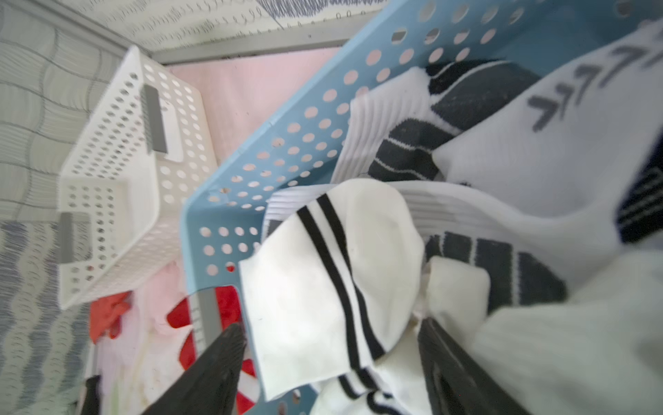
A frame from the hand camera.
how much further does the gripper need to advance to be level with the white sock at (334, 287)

Close to 21 mm.

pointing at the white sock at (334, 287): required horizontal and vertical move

2 mm to the right and 3 mm up should do it.

